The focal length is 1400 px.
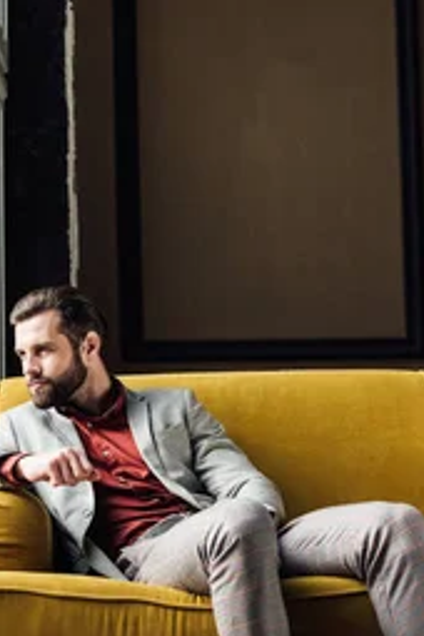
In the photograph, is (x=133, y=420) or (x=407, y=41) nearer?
(x=133, y=420)

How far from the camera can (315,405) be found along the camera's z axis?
11.0 feet

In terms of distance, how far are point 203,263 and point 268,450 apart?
1.37 m

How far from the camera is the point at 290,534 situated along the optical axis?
2727 millimetres

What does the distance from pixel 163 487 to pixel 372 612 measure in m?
0.54

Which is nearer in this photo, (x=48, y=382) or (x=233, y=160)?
(x=48, y=382)

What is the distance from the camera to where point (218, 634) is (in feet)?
8.37

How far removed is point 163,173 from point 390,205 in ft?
2.49

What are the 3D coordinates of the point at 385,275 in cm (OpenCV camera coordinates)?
(57, -14, 462)

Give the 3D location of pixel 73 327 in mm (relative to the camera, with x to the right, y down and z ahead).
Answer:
(-294, 21, 2960)

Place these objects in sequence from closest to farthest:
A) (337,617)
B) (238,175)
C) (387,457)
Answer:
(337,617) < (387,457) < (238,175)

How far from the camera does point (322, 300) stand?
15.1ft

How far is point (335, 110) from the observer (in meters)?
4.65

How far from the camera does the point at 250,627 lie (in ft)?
8.07

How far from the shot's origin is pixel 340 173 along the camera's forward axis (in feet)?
15.2

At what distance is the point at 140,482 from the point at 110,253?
5.56ft

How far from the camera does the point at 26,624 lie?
8.35 feet

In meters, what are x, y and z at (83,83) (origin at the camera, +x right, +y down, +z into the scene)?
(-0.42, -0.77, 4.57)

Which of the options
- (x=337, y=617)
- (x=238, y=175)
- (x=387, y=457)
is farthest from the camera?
(x=238, y=175)

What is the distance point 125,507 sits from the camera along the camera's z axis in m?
2.89

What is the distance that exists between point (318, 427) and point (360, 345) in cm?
130

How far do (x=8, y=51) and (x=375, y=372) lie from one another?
1692 mm

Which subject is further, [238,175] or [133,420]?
[238,175]
